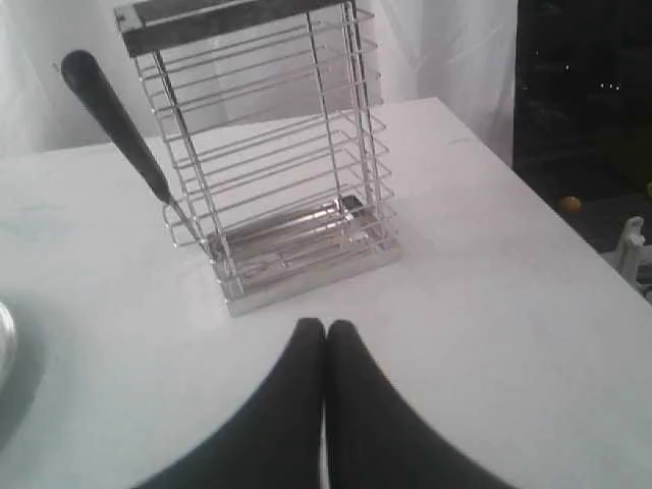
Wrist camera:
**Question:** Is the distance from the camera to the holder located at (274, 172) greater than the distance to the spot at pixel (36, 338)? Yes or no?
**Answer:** Yes.

